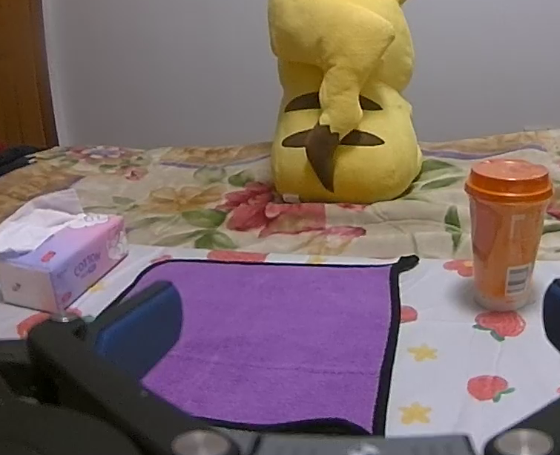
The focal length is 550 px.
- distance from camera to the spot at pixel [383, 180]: 32.7in.
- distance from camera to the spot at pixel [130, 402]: 2.8in.
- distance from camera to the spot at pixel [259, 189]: 38.2in.
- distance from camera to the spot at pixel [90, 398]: 2.9in.
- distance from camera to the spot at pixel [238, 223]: 32.5in.
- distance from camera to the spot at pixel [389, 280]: 22.6in.
